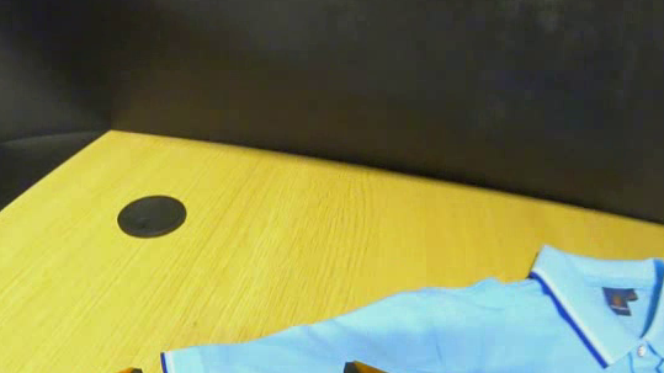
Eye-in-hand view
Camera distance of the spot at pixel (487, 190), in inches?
13 in

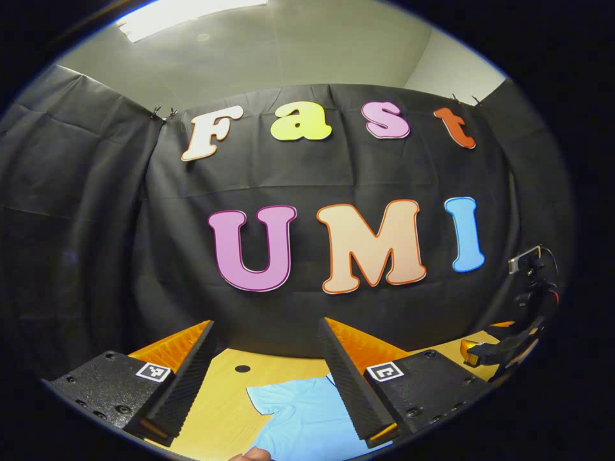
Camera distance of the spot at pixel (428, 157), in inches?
25 in

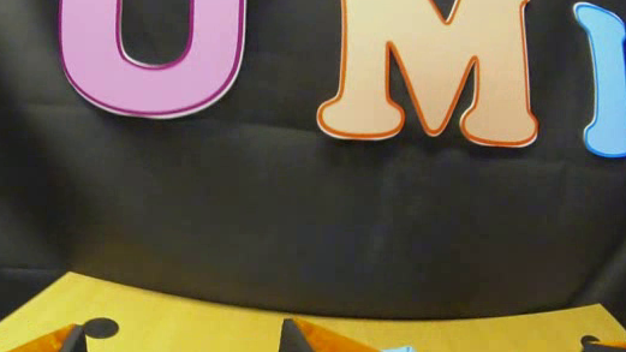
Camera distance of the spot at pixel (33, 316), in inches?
16 in

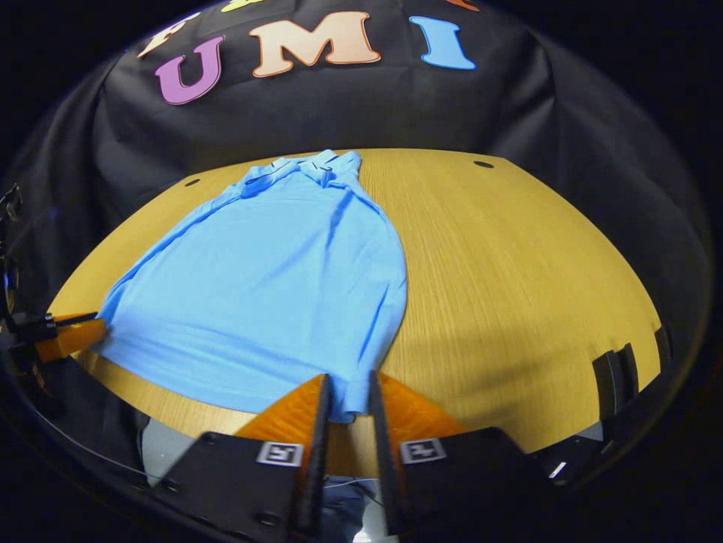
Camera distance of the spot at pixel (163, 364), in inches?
6 in

